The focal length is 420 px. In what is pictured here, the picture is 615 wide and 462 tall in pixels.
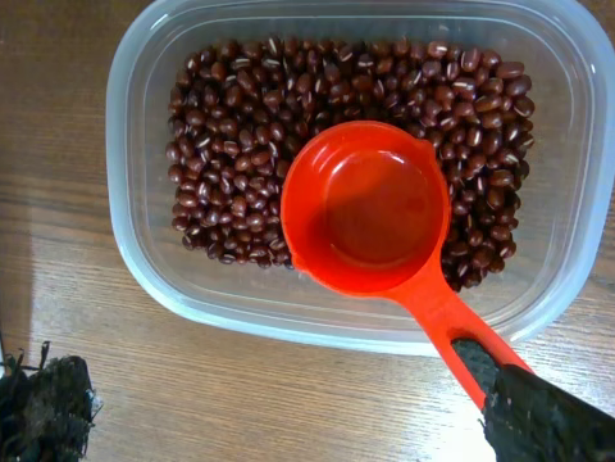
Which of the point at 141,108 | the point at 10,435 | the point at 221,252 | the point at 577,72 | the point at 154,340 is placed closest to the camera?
the point at 10,435

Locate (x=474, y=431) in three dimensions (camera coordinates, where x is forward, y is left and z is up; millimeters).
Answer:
(217, -87, -104)

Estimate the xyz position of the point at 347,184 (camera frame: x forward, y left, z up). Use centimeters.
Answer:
(15.6, -1.5, 1.7)

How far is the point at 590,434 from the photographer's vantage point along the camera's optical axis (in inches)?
2.60

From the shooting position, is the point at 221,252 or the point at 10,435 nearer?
the point at 10,435

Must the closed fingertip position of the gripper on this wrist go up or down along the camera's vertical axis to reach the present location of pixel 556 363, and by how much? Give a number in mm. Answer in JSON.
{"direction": "down", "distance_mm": 30}

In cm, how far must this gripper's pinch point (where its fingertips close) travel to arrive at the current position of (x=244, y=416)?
16.6

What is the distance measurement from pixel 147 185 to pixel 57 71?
0.405 feet

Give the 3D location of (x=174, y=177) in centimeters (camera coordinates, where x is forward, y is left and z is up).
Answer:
(16.5, 5.3, 2.1)

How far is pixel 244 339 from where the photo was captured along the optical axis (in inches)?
9.09

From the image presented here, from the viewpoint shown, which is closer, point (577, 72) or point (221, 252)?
point (577, 72)

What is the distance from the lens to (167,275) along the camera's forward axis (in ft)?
0.508

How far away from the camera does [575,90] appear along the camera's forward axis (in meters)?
0.124

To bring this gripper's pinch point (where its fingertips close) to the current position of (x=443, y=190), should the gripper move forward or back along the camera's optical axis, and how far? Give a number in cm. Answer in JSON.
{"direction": "forward", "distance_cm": 4.3}

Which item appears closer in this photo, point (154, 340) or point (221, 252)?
point (221, 252)

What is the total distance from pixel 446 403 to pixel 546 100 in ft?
0.505

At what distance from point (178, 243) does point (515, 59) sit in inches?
5.60

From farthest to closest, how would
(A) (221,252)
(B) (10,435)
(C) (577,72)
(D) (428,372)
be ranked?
(D) (428,372)
(A) (221,252)
(C) (577,72)
(B) (10,435)

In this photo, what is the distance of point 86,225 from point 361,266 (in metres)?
0.169

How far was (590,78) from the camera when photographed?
0.118 meters

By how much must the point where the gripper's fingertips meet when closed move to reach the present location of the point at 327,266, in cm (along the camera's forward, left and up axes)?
(5.7, -1.0, 2.2)

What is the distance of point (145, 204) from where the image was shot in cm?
15.4

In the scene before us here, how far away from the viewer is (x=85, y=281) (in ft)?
0.796

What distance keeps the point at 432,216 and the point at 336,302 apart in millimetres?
85

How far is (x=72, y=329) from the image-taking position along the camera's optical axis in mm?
251

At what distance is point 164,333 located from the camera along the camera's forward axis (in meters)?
0.239

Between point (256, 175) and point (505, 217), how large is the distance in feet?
0.311
